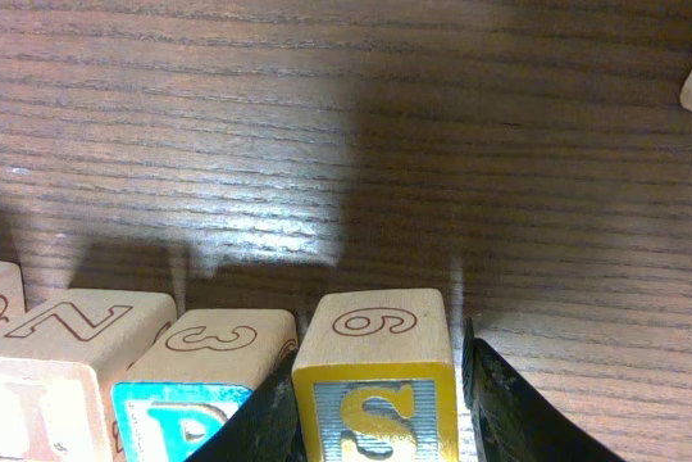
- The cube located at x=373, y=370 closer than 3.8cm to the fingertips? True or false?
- true
